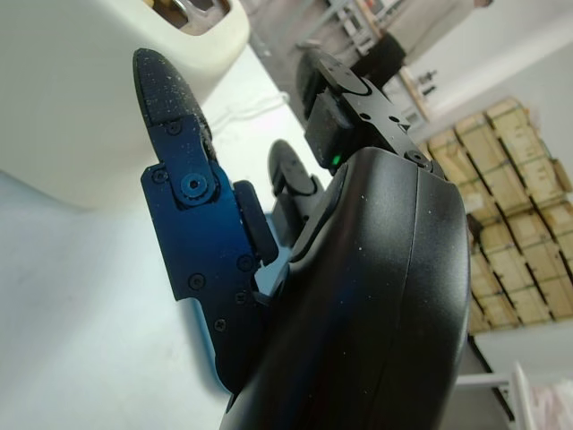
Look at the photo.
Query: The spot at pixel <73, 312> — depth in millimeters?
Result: 186
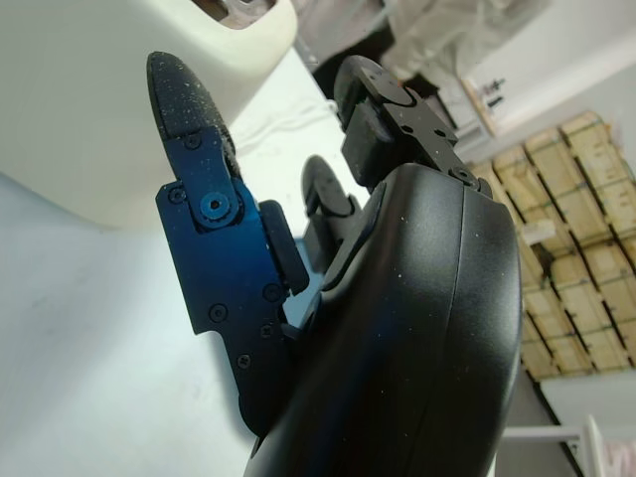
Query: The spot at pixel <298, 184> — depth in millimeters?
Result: 394
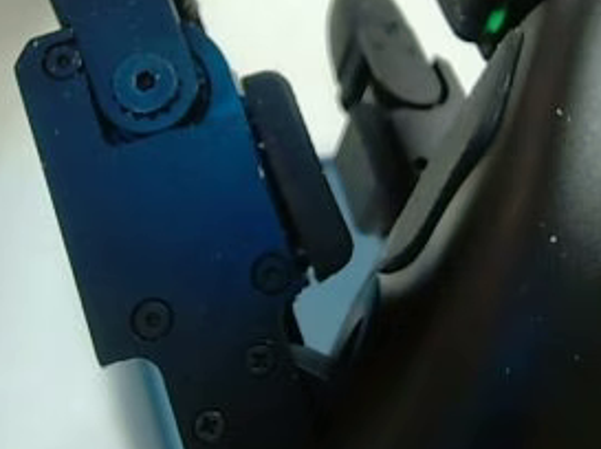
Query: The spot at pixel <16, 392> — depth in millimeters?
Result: 233
